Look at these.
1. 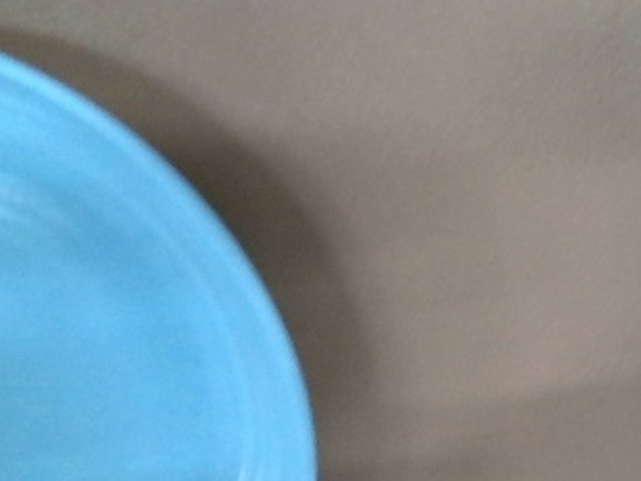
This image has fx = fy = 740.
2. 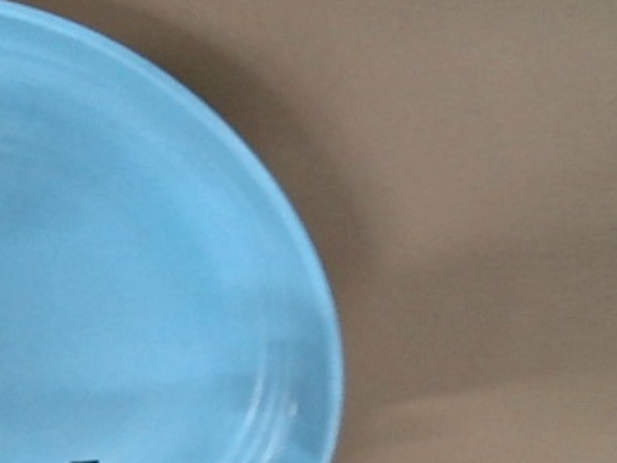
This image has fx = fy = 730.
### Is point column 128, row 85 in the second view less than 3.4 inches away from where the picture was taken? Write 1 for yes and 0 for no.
0

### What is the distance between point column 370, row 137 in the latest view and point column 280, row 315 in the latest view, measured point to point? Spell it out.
Two inches.

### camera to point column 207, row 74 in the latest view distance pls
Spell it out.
Seven inches.

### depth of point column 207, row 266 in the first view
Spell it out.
Seven inches.

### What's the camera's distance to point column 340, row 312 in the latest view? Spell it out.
Eight inches.

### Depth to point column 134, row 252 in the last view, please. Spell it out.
Eight inches.

